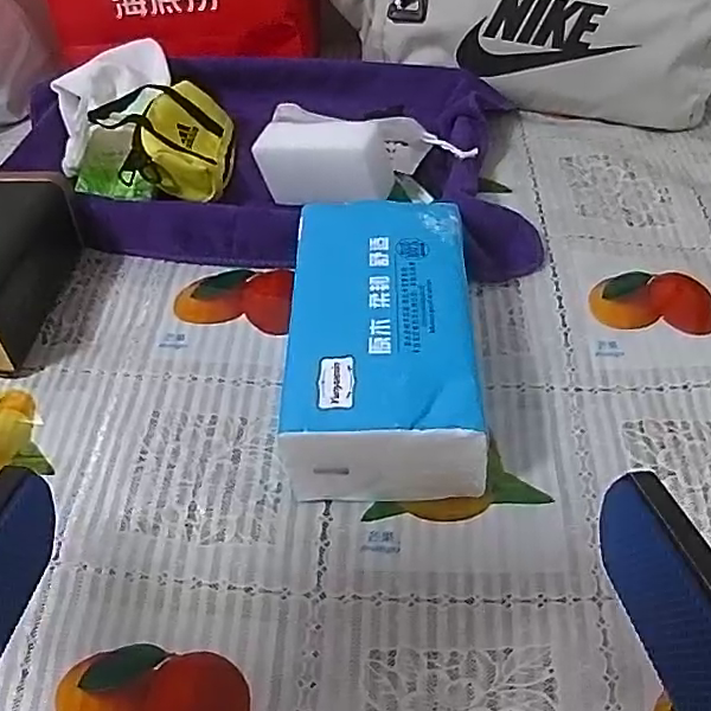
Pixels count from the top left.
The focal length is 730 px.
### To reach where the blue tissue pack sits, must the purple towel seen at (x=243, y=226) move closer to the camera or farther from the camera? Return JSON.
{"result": "closer"}

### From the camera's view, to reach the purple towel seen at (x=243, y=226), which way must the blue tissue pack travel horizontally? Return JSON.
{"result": "left"}

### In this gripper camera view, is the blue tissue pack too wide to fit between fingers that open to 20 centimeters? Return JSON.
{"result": false}

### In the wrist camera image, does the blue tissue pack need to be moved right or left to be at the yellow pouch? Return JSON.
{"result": "left"}

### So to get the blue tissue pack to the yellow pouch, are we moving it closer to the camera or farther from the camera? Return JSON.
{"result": "farther"}

